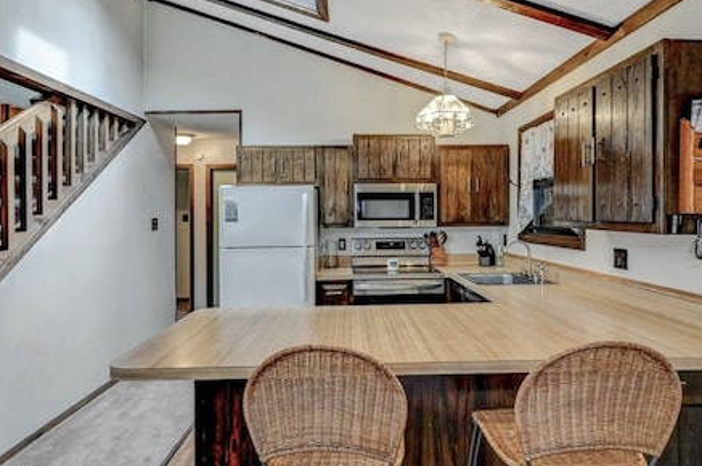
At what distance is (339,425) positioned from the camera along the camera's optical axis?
1343 millimetres

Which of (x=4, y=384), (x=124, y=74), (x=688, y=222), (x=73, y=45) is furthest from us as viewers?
(x=124, y=74)

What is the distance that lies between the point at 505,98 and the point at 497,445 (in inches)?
134

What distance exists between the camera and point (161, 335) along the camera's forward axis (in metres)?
1.97

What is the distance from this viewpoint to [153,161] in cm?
494

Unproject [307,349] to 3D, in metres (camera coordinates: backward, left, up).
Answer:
(-1.31, 0.11, -0.30)

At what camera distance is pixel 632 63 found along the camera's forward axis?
1.97 meters

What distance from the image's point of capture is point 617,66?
210 cm

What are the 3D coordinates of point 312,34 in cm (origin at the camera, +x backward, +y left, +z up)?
(-413, 33, 169)

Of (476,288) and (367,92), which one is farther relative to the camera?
(367,92)

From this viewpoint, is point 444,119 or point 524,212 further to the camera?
point 524,212

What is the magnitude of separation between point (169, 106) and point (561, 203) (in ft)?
12.3

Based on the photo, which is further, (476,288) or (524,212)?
(524,212)

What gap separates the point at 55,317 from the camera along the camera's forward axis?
3306 mm

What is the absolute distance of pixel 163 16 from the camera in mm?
4771

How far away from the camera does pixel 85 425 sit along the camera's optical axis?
10.8 feet

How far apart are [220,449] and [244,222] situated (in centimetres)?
253

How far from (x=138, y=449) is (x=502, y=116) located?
12.9 ft

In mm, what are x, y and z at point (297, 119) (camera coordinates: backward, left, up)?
(-4801, 517, 1115)

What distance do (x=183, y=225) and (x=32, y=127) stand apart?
13.6 ft

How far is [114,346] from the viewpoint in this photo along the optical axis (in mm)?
4135

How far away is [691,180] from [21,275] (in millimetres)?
3438

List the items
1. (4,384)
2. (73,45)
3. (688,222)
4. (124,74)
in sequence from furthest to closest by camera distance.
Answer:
(124,74), (73,45), (4,384), (688,222)
